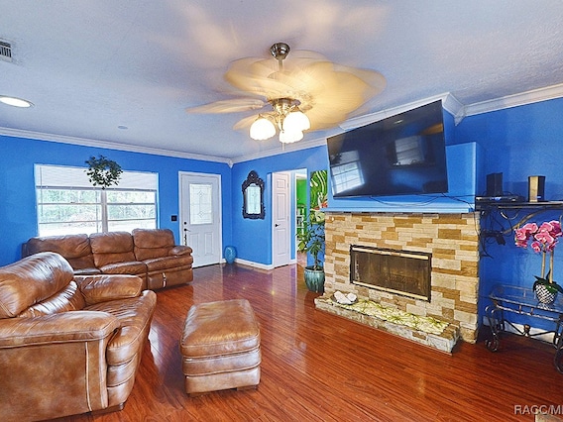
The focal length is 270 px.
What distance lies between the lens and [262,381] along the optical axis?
6.64ft

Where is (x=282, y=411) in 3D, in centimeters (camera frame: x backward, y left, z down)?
(-174, -1, 129)

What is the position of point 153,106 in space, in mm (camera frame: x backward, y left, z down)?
(-2799, 1360, -1105)

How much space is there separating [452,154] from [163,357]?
3.29m

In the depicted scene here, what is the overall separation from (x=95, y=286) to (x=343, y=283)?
2812 millimetres

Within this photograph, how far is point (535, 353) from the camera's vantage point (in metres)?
2.47

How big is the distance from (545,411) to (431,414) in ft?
2.39

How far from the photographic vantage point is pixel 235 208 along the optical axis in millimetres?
6118

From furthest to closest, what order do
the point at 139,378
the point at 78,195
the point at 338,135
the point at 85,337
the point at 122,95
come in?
the point at 78,195 > the point at 338,135 > the point at 122,95 > the point at 139,378 > the point at 85,337

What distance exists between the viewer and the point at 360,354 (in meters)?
2.41

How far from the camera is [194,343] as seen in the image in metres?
1.81

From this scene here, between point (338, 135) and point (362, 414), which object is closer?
point (362, 414)

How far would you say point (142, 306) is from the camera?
228cm

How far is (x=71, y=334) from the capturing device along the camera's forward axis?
4.98ft

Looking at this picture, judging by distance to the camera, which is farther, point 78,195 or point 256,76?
point 78,195

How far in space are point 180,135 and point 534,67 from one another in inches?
153

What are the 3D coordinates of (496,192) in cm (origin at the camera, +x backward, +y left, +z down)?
(-263, -200, -17)

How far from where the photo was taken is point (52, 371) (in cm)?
151

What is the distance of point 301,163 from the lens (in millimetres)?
4837

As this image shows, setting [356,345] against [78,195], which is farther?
[78,195]

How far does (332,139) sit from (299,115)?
1.27 metres

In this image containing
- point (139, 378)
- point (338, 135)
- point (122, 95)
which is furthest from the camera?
point (338, 135)

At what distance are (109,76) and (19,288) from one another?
1.69 metres
